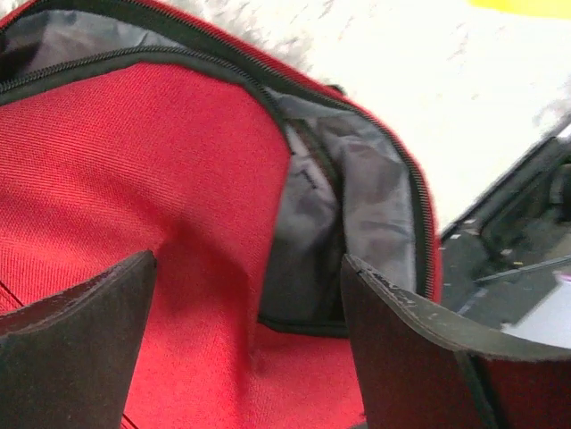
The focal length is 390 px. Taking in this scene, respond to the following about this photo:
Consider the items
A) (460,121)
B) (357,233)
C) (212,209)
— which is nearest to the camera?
(212,209)

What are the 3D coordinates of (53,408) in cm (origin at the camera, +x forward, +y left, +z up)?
(7.5, 4.8, -4.0)

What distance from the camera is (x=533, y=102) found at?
1.135ft

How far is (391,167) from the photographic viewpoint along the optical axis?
20.8 centimetres

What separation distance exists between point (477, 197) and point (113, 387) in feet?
1.07

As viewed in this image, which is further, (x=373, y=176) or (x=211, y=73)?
(x=373, y=176)

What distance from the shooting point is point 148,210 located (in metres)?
0.15

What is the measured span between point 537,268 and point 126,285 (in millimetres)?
381

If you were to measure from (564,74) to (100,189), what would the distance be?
1.293 ft

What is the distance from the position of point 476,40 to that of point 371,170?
0.18m

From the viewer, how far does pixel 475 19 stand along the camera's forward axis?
31.2cm

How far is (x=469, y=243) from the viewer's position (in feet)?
1.13

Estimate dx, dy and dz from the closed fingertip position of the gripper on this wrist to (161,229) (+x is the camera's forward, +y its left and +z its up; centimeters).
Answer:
(0.4, 3.5, 1.2)

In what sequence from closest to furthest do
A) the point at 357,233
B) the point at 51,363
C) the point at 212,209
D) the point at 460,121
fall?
the point at 51,363 → the point at 212,209 → the point at 357,233 → the point at 460,121

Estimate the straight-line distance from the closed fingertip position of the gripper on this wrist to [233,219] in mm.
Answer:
19

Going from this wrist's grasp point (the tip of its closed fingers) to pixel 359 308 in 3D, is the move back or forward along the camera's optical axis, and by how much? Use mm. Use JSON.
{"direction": "back", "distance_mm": 25}

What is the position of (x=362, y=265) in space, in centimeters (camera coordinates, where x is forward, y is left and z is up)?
(12.9, -2.5, -1.7)

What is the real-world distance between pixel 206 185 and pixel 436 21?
9.83 inches

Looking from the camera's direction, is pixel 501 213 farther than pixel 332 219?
Yes

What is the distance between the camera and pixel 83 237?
0.499 ft

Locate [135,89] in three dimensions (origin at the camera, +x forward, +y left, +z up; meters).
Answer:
(0.155, 0.062, 0.051)

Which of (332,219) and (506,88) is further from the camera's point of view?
(506,88)

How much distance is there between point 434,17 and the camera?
29.9 centimetres

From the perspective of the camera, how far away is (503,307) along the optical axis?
370 millimetres

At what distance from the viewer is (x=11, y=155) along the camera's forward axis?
147 millimetres

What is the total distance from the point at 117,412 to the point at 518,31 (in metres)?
0.39

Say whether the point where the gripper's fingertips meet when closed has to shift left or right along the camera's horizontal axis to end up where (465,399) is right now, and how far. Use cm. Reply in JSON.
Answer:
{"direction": "right", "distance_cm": 4.3}
